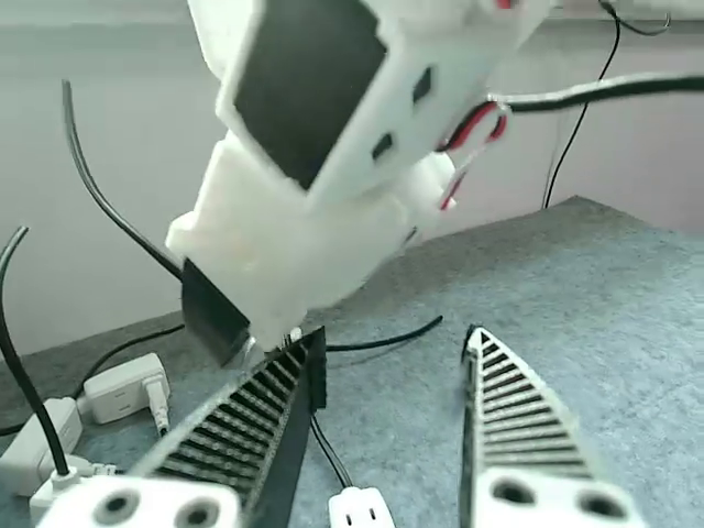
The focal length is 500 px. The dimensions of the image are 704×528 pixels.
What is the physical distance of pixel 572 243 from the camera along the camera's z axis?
607mm

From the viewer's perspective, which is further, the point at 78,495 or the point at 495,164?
the point at 495,164

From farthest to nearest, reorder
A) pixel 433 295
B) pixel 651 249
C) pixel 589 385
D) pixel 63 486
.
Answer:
pixel 651 249 > pixel 433 295 > pixel 589 385 > pixel 63 486

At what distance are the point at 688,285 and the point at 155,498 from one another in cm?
57.0

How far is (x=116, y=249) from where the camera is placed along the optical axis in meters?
0.425

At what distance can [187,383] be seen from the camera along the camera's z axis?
380mm

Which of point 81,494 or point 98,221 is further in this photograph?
point 98,221

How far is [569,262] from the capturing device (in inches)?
22.04

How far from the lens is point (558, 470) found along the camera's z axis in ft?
0.285

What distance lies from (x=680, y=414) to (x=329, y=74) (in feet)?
1.212

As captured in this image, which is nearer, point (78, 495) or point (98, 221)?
point (78, 495)

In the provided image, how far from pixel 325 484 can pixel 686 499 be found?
8.08 inches

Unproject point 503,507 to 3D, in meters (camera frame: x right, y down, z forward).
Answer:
(0.023, 0.037, 0.077)

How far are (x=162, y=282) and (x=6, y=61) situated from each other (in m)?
0.205

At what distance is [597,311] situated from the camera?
464 millimetres

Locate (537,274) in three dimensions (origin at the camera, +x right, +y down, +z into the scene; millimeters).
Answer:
(197, 10, 533)

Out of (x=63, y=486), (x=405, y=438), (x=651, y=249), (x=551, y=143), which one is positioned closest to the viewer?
(x=63, y=486)

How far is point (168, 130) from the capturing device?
16.17 inches

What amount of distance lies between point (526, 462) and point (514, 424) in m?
0.010

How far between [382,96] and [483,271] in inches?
19.10

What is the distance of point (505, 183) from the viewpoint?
652 mm

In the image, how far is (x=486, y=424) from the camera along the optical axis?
0.098 metres

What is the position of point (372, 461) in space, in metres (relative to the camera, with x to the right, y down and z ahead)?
(0.012, 0.122, 0.309)
